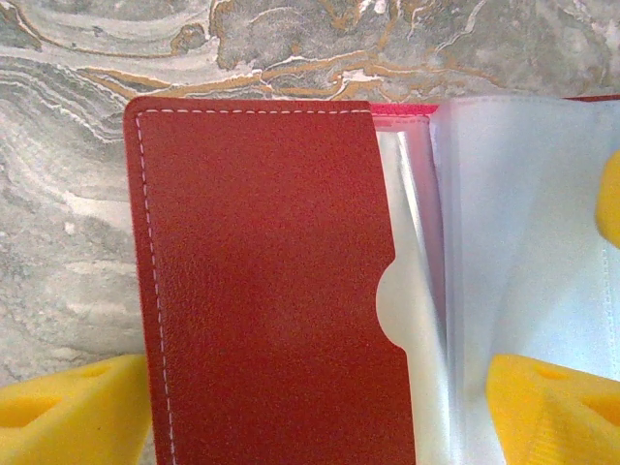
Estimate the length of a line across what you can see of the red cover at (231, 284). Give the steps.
Real span ≈ 5.5 cm
Endpoints: (141, 294), (384, 269)
Apparent span = √((384 − 141)² + (294 − 269)²) = 244 px
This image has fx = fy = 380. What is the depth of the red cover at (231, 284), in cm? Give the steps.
Depth = focal length × real span ÷ apparent span = 380 × 5.5 ÷ 244 = 8.6 cm
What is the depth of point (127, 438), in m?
0.082
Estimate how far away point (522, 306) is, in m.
0.101
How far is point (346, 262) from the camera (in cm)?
8.9
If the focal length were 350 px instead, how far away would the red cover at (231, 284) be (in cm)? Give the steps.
Depth = focal length × real span ÷ apparent span = 350 × 5.5 ÷ 244 = 7.9 cm
